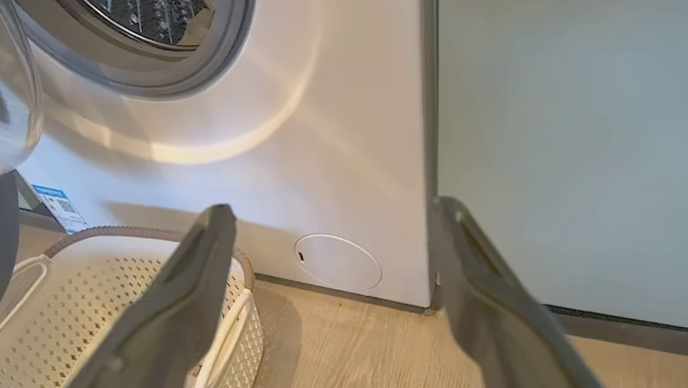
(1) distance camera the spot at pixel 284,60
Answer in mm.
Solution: roughly 418 mm
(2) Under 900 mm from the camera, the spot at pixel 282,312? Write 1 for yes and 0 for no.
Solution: 1
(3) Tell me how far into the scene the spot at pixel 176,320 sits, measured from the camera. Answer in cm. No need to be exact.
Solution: roughly 8 cm
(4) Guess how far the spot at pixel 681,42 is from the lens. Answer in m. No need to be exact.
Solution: roughly 0.30 m
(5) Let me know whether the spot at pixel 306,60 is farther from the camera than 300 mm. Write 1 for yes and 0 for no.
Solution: 1
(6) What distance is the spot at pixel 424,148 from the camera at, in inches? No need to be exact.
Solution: roughly 17 in
